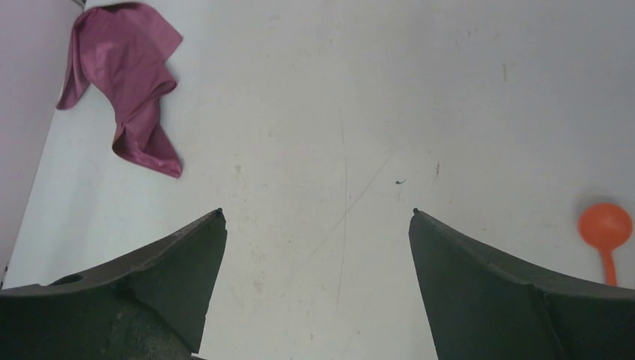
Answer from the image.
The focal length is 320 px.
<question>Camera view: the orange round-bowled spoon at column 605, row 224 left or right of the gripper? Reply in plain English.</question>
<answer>My answer: right.</answer>
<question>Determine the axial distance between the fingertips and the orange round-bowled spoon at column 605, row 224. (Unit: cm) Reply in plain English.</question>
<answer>About 7.7 cm, forward only.</answer>
